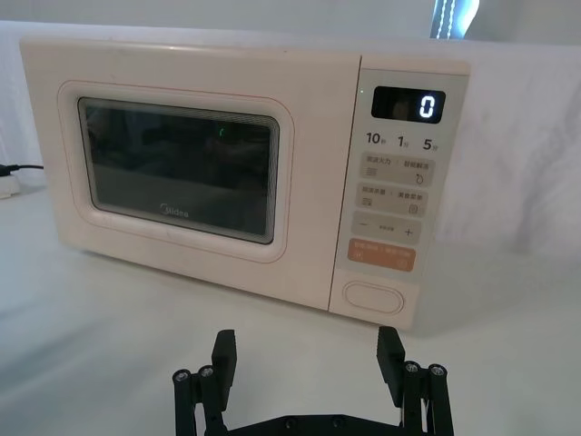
Input: Looking at this photo, would you say the point at x=79, y=257 is nearer to the camera than the button at pixel x=373, y=295? Yes or no?
Output: No
Input: Checking: how far is the point at x=118, y=211 from my camera right now? I need it in m.
Output: 0.406
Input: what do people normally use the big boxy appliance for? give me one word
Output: heating
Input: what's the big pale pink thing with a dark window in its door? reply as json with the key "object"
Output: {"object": "microwave"}
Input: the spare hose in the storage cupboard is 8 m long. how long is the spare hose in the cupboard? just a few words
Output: 8 m long
Input: closer one? the point at x=27, y=182 / the point at x=142, y=319
Output: point at x=142, y=319
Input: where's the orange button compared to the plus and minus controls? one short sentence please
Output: the orange button is under the plus and minus controls.
